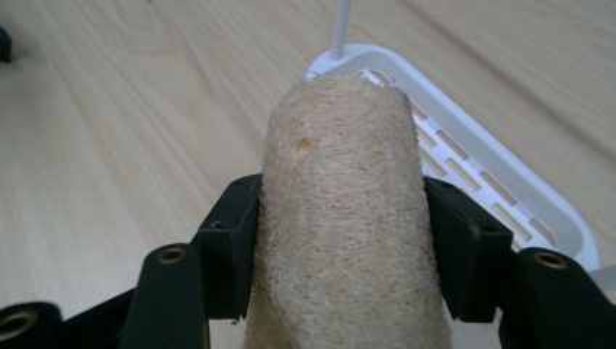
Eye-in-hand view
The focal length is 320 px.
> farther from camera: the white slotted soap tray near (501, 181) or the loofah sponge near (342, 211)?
The white slotted soap tray
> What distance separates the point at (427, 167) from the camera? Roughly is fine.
Approx. 17 cm
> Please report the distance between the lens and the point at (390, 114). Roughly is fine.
Approx. 7 cm
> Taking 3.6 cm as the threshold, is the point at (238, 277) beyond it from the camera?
Yes
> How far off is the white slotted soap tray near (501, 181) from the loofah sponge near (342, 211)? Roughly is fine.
Approx. 14 cm
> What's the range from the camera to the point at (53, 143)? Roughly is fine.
Approx. 17 cm
